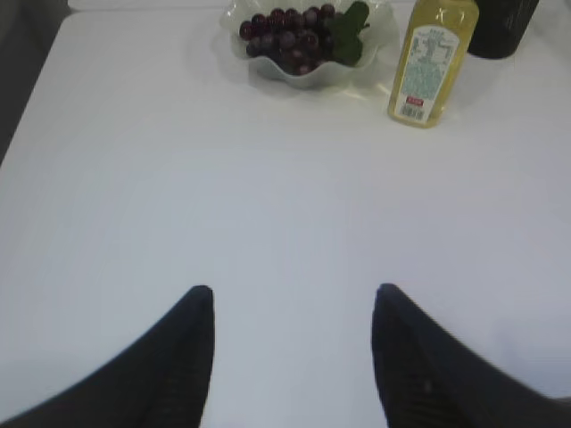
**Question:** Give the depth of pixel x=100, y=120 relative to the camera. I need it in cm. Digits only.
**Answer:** 51.1

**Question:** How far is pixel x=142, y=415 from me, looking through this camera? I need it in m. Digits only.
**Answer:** 0.066

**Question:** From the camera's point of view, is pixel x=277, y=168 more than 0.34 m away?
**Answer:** yes

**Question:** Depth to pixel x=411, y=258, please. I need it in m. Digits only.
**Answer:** 0.399

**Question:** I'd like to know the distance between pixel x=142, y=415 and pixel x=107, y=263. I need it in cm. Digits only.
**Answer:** 36.1

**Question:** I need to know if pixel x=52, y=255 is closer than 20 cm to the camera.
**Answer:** no

